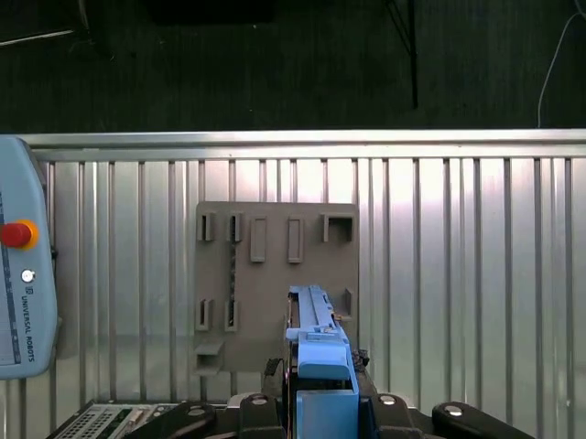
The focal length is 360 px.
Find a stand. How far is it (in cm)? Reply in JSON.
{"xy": [276, 275], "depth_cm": 45.7}
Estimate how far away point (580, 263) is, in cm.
46.4
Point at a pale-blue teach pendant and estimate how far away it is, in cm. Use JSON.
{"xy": [18, 312], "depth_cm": 42.8}
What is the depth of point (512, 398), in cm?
46.5
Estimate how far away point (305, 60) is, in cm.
128.3
